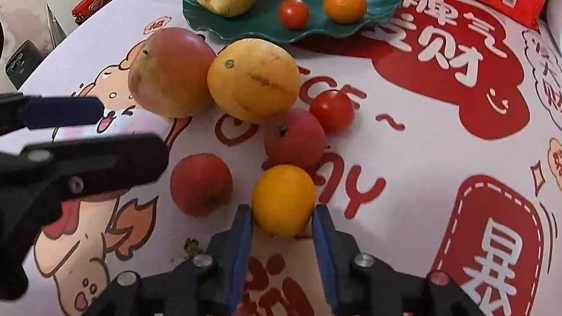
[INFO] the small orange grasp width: 3 cm.
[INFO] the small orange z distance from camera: 11 cm.
